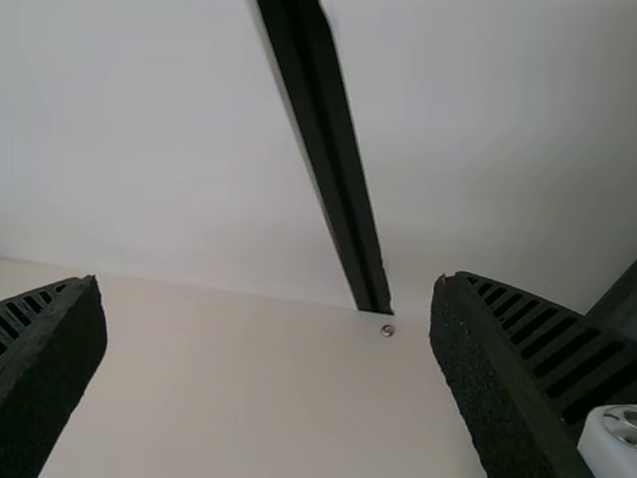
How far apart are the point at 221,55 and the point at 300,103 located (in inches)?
2.26

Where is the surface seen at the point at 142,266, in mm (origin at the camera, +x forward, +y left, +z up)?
(589, 220, -34)

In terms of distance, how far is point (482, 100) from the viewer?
0.27 m

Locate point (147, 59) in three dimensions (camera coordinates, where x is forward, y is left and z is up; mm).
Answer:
(316, 113, 119)

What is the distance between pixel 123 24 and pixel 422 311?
0.36 metres

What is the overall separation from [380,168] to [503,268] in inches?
5.47

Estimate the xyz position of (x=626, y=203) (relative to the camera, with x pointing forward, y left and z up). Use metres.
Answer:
(0.303, -0.191, 0.022)

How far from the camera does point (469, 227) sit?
36.2cm

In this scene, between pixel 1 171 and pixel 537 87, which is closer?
pixel 537 87

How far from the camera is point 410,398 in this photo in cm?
44.7

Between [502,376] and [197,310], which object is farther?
[197,310]

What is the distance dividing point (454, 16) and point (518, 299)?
18.5 centimetres

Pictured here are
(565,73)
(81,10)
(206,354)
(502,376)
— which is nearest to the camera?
(502,376)

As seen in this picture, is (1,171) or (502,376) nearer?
(502,376)

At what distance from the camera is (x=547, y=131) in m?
0.28

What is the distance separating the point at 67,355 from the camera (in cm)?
9.1

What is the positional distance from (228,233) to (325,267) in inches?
3.91

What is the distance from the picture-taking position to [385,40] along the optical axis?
257mm

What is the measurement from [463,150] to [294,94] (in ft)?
0.36

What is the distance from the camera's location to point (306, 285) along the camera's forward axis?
1.661ft

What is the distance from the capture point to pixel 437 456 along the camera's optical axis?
0.41m

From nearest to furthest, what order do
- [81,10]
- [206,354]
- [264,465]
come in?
[81,10] → [264,465] → [206,354]

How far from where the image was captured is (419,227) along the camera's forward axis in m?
0.38
